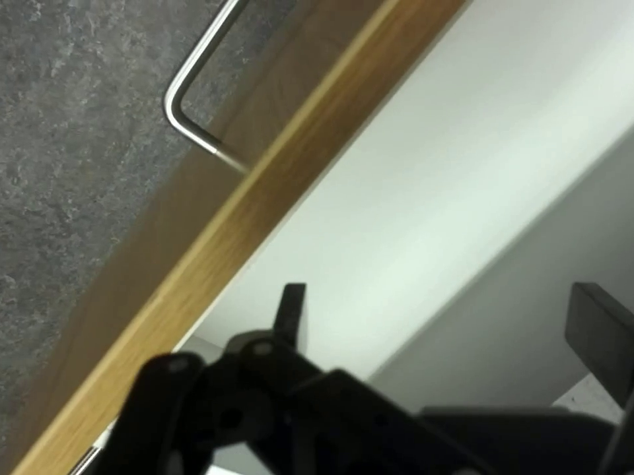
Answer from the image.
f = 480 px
Give me the direct distance from pixel x=455, y=387 to the bent metal handle at x=173, y=109. Give it in metres.
Answer:
Around 0.279m.
Which one is less deep in the scene, the bent metal handle at x=173, y=109 or pixel x=455, y=387?
Answer:
The bent metal handle at x=173, y=109.
Check whether pixel x=134, y=148 lies at a greater depth than pixel x=483, y=443. Write 1 for yes and 0 for no.
Answer:
1
Judging from the image, how far is pixel x=4, y=31 from pixel x=134, y=148? Give it in metres.
Answer:
Around 0.282m.
Who is nearer to the camera, pixel x=528, y=240 or pixel x=4, y=31?
Answer:
Pixel x=528, y=240.
